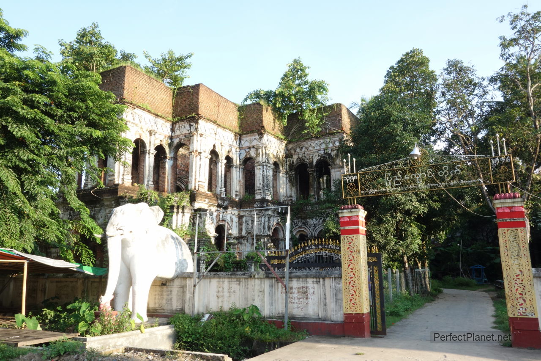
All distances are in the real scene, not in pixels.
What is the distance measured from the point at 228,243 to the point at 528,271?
11.8 metres

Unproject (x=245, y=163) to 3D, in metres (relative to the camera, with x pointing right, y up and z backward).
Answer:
(-1.15, 0.75, -19.33)

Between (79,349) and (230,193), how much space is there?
1210 cm

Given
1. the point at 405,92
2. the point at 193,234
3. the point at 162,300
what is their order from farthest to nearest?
the point at 405,92
the point at 193,234
the point at 162,300

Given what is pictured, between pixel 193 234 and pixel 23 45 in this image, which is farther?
pixel 193 234

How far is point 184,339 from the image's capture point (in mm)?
8305

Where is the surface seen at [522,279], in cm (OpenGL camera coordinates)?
(418, -163, -701)

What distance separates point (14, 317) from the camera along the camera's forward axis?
10.1 metres

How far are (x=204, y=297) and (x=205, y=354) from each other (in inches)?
118

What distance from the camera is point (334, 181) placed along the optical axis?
17.7 metres

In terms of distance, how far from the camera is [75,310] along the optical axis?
991 centimetres

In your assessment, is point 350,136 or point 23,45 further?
point 350,136

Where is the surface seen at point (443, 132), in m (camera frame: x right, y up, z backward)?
(7.11, 1.96, -17.38)

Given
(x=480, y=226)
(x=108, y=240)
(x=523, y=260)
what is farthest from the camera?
(x=480, y=226)

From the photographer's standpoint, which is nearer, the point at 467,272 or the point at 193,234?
the point at 193,234

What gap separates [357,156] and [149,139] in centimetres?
791

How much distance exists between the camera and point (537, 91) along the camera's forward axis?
15.5m

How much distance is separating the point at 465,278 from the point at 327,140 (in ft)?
51.2

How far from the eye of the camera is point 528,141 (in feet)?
46.7

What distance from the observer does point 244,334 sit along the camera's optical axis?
805 centimetres

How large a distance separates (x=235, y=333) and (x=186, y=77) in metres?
18.8

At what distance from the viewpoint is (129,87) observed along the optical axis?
50.6 feet

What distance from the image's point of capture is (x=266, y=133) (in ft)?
60.8
